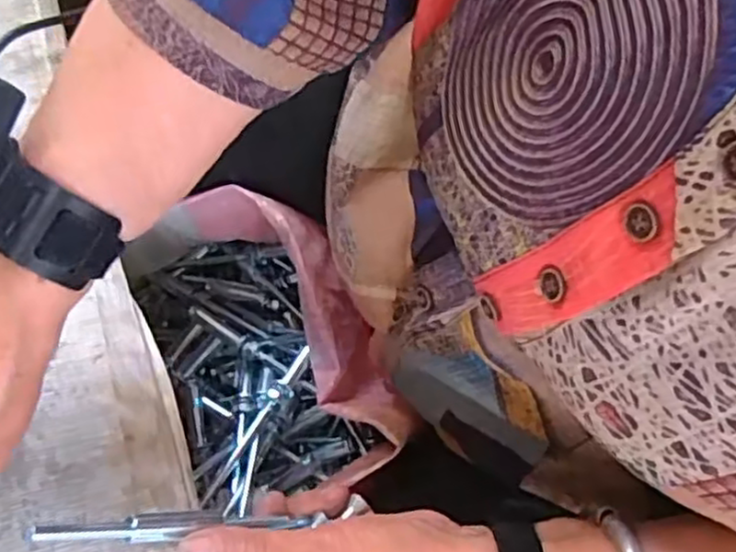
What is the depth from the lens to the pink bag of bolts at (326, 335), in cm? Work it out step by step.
Opposite edges: (178, 204), (409, 438)
Real size parallel to the image plane ≈ 23.1 cm
Size in the image = √((409 − 178)² + (438 − 204)²) = 329 px
Focal length ≈ 710 px
Depth = focal length × real size ÷ size in the image = 710 × 23.1 ÷ 329 = 49.9 cm
